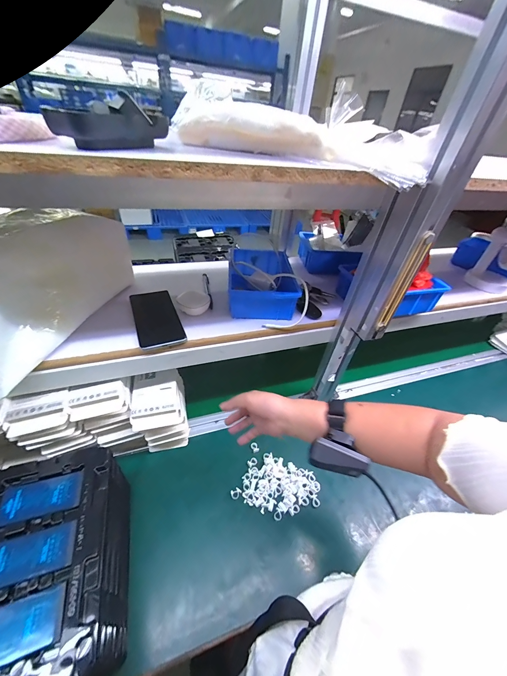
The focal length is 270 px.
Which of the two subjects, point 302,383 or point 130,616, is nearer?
point 130,616

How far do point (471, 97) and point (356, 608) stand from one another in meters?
0.460

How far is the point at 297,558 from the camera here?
43.4 cm

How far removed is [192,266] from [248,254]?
15.2 centimetres

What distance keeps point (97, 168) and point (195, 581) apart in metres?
0.541

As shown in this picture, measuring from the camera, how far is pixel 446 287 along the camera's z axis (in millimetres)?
552

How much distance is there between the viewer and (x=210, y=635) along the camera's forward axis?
1.176ft

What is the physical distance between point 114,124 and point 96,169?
0.044 meters

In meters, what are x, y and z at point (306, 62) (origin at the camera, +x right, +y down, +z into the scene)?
(0.104, -0.543, 0.524)

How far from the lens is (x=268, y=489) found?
0.497 m

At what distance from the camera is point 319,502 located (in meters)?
0.492

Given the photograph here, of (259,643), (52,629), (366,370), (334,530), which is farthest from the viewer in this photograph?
(366,370)

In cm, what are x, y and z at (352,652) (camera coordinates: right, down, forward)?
(5.9, 18.6, 15.7)

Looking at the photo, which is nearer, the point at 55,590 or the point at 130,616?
the point at 55,590

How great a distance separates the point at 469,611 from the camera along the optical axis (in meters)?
0.154

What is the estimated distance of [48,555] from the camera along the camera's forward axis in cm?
29.2

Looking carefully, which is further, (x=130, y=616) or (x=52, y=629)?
(x=130, y=616)

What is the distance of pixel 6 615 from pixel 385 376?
2.657 feet

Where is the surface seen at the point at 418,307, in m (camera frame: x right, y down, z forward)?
(0.356, -0.065, 0.574)

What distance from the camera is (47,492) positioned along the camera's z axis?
338mm

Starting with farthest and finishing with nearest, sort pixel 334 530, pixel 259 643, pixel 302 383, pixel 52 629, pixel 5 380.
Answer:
pixel 302 383, pixel 334 530, pixel 5 380, pixel 259 643, pixel 52 629

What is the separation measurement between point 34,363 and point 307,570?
52.2 cm

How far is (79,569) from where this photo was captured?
0.283 meters
